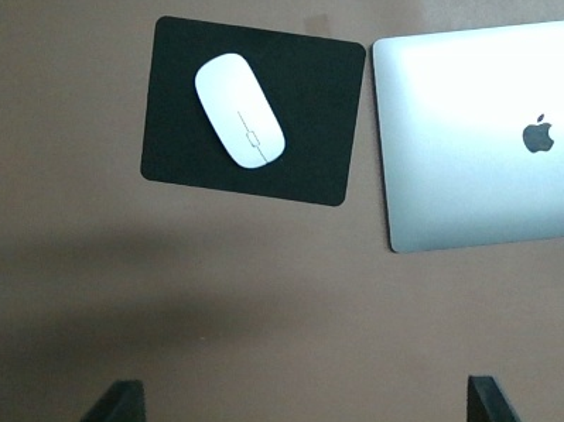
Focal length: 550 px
fingertips—the silver laptop near (535, 127) distance? In centimetres, please.
43.6 centimetres
